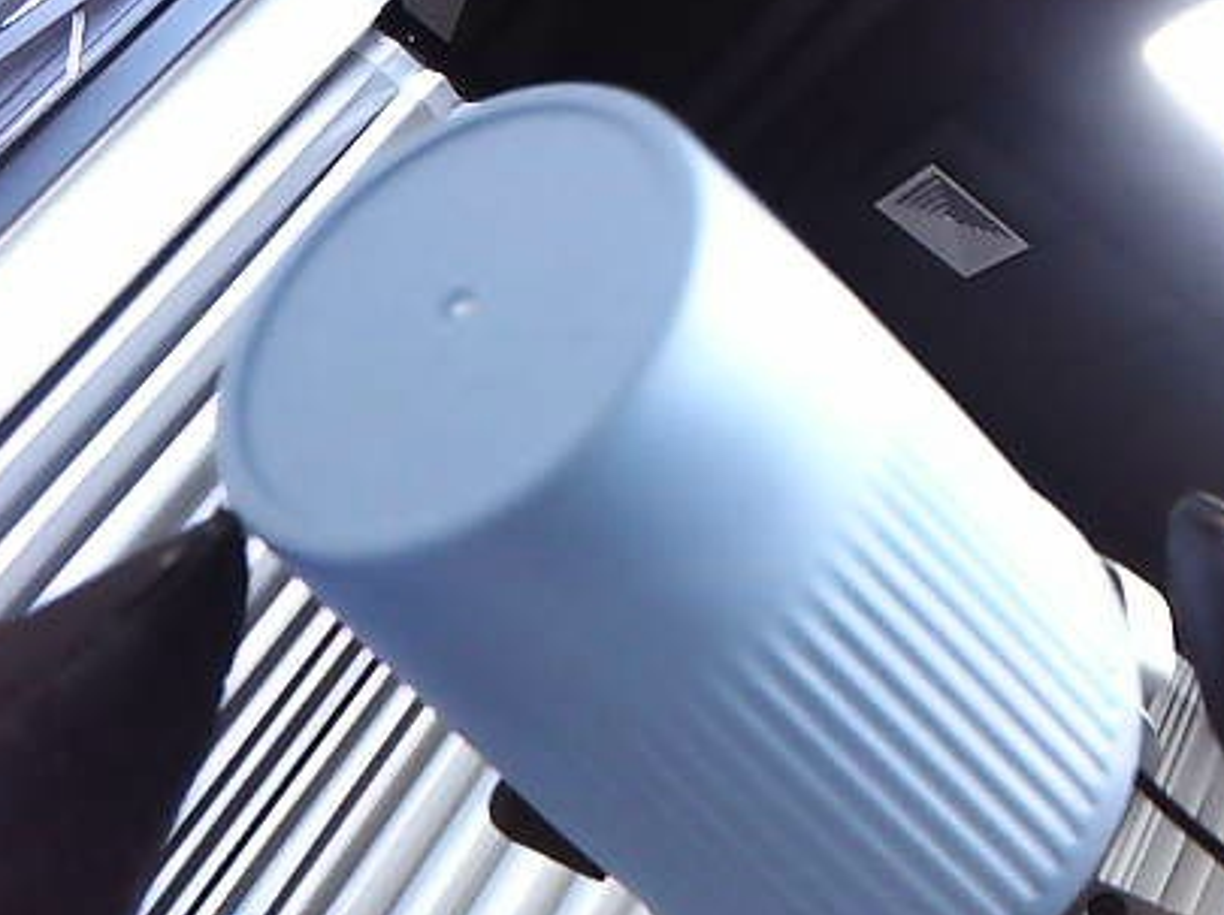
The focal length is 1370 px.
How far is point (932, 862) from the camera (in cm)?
12.7
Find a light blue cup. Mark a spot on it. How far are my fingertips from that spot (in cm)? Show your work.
Where the fingertips would meet: at (711, 547), depth: about 13.3 cm
Light blue cup: at (563, 421), depth: about 11.0 cm
Forward = object depth - fingertip depth = 11.0 - 13.3 = -2.3 cm
Right of the fingertips: about -1.2 cm
Down from the fingertips: about -1.5 cm
Distance = sqrt(forward^2 + right^2 + down^2) = sqrt((-2.3)^2 + (-1.2)^2 + (-1.5)^2) = 3.0 cm
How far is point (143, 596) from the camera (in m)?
0.107
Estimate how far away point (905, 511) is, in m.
0.123
